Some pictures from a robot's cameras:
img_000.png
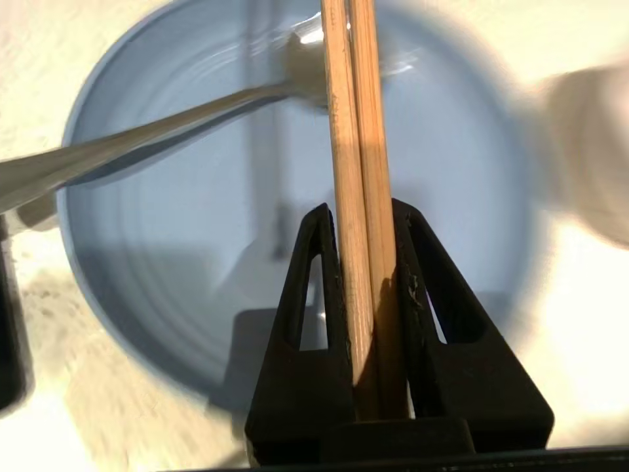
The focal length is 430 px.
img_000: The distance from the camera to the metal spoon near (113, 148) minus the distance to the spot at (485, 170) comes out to -2.8cm.
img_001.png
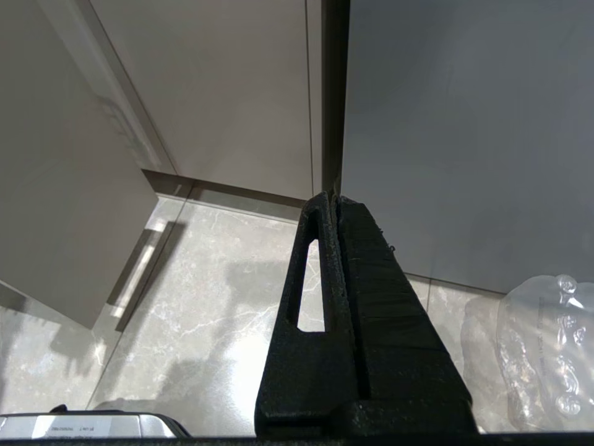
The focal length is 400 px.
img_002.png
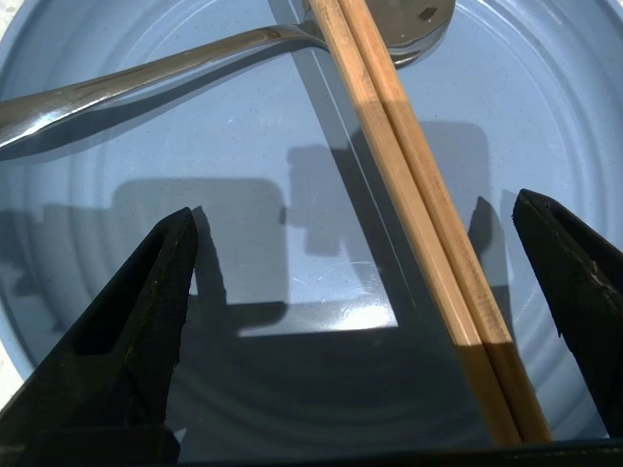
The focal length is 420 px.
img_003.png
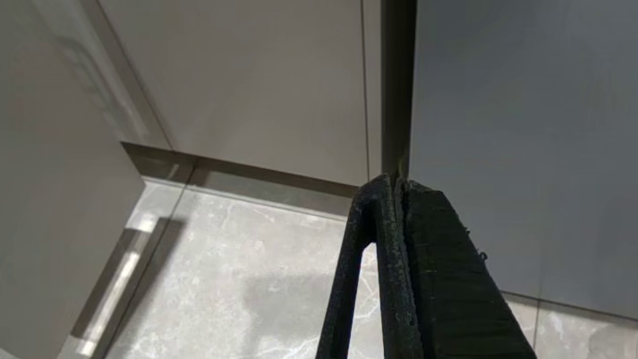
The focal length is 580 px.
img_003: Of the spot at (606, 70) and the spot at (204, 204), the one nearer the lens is the spot at (606, 70).
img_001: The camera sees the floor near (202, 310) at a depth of 81.0cm.
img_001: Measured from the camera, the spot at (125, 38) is 56.9cm away.
